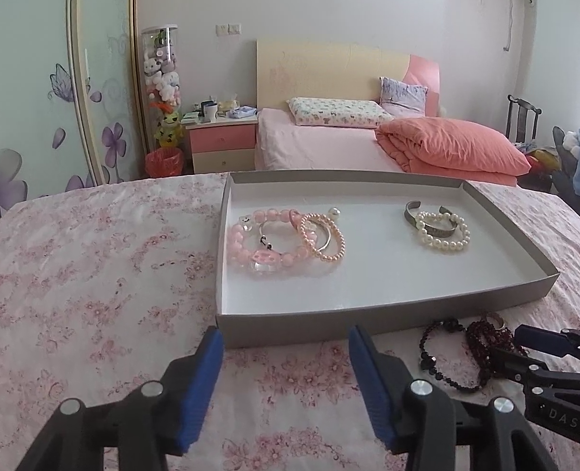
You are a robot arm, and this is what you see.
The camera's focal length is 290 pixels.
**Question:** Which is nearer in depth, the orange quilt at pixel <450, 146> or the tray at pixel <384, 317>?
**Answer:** the tray

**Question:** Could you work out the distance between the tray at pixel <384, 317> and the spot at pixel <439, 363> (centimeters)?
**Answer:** approximately 5.6 centimeters

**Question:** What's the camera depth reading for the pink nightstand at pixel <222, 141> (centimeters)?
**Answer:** approximately 183.4 centimeters

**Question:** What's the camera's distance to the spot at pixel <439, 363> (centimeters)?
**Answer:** approximately 17.1 centimeters

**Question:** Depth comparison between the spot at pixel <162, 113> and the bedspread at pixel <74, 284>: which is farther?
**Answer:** the spot at pixel <162, 113>

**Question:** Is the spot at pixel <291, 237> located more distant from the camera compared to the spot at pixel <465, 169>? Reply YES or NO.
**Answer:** NO

